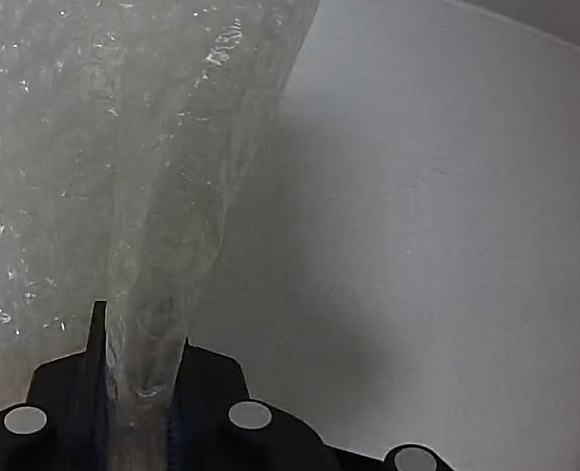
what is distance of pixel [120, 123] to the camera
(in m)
around 0.159 meters
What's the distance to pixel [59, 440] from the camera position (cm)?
around 7.3 centimeters
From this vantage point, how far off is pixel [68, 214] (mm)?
around 146 millimeters
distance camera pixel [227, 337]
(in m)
around 0.182 meters
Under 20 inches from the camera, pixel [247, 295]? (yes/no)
yes
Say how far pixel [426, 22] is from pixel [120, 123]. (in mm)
around 199 millimeters
